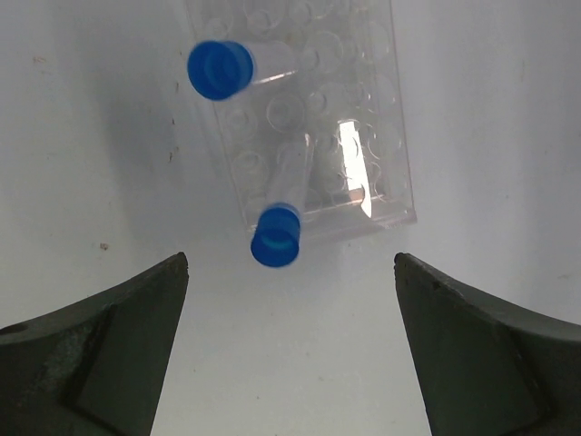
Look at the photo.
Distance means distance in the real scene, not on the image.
The Euclidean distance from point (292,309) to point (197,241) measures 6.5cm.
From the lens, point (179,398) is about 20.6cm away.
The estimated depth of point (470,18) from the camera is 16.5cm.
The camera's distance to point (279,394) is greater than its distance to point (109,217) by 4.3cm.
Relative to the camera, point (292,309) sits at a depth of 19.8cm.
In this image, the depth of point (538,167) is roughly 19.1cm.
The camera sees point (197,241) at a depth of 18.0cm.
